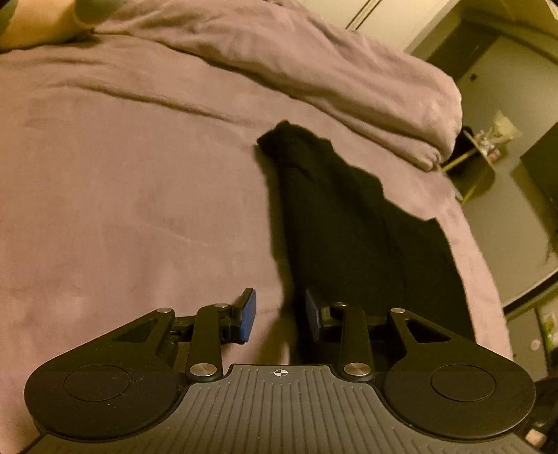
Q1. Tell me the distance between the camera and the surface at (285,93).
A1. I'd estimate 44.0 centimeters.

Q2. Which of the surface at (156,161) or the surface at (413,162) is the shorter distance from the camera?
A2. Pretty sure it's the surface at (156,161).

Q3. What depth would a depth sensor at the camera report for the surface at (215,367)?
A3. The surface at (215,367) sits about 6.2 centimeters away.

